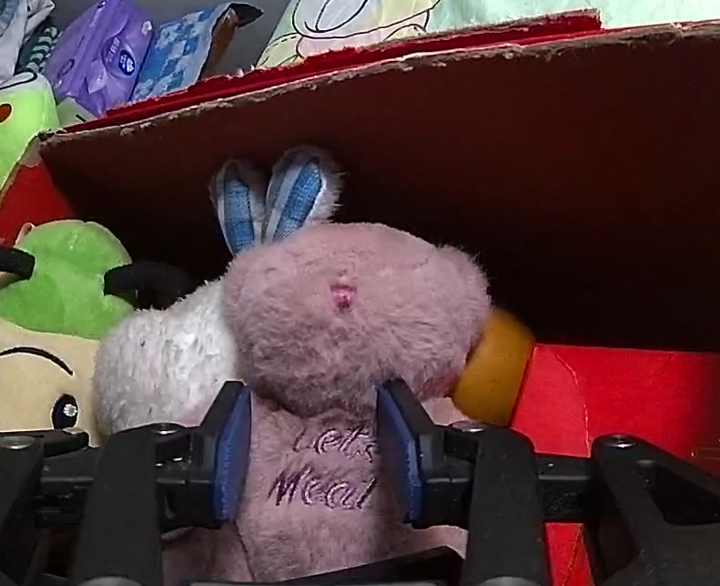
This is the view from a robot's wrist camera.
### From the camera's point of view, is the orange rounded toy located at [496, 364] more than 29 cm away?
No

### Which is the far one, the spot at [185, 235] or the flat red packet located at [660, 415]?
Looks like the spot at [185, 235].

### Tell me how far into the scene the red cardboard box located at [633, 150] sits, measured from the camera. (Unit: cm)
Looks like 15.8 cm.

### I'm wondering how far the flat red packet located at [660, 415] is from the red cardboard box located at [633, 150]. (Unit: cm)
Roughly 6.9 cm in a straight line.

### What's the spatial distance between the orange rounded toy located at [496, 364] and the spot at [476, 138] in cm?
I'd say 6.6 cm.

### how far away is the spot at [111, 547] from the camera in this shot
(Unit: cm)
Maybe 6.6 cm.

